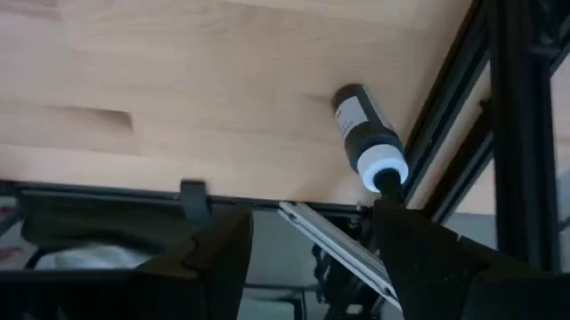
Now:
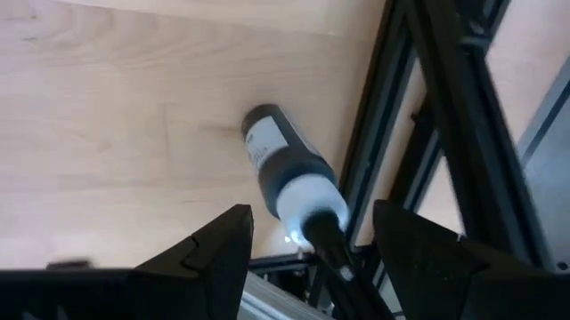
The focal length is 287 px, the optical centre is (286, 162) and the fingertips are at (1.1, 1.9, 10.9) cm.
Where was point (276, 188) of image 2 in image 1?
[357, 152]
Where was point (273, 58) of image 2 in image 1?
[366, 46]
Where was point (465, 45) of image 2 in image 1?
[531, 53]
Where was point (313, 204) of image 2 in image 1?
[383, 166]
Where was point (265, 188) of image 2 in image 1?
[349, 151]
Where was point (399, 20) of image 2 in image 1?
[481, 19]
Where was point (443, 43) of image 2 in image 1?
[514, 49]
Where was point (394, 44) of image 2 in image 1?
[473, 40]
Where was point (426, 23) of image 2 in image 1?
[503, 29]
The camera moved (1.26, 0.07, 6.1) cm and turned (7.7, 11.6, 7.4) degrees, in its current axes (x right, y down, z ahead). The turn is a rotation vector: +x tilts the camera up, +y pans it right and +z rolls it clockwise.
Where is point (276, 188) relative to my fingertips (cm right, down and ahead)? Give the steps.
Match in image 1: (357, 152)
Lens distortion: small
Corrected for the turn = (357, 152) rotated by (-7.7, -11.6, -7.4) degrees = (298, 185)
Parallax in x = 298 − 276 = 22 px
Pixels from centre = 298 − 286 = 12 px
Depth = (focal length × move right − pixels from centre × move ahead) ÷ parallax = (287 × 1.26 − 12 × 6.1) ÷ 22 = (361.62 − 73.2) ÷ 22 = 288.42 ÷ 22 = 13.1 cm
Right of the camera = (x − centre x) × depth ÷ focal length = (276 − 286) × 13.1 ÷ 287 = -0.5 cm
Down from the camera = (y − centre y) × depth ÷ focal length = (188 − 162) × 13.1 ÷ 287 = 1.2 cm
Offset = (right, down, depth) − fingertips = (-0.5, 1.2, 13.1) − (1.1, 1.9, 10.9) = (-1.6, -0.7, 2.2) cm
Would closing now pinch that exact spot? no
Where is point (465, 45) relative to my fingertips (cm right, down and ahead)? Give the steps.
Match in image 1: (531, 53)
Lens distortion: small
Corrected for the turn = (531, 53) rotated by (-7.7, -11.6, -7.4) degrees = (426, 84)
Parallax in x = 426 − 465 = -39 px
Pixels from centre = 426 − 286 = 140 px
Depth = (focal length × move right − pixels from centre × move ahead) ÷ parallax = (287 × 1.26 − 140 × 6.1) ÷ (-39) = (361.62 − 854) ÷ (-39) = -492.38 ÷ (-39) = 12.6 cm
Right of the camera = (x − centre x) × depth ÷ focal length = (465 − 286) × 12.6 ÷ 287 = 7.9 cm
Down from the camera = (y − centre y) × depth ÷ focal length = (45 − 162) × 12.6 ÷ 287 = -5.1 cm
Offset = (right, down, depth) − fingertips = (7.9, -5.1, 12.6) − (1.1, 1.9, 10.9) = (6.8, -7.0, 1.7) cm
Would closing now pinch that exact spot? no
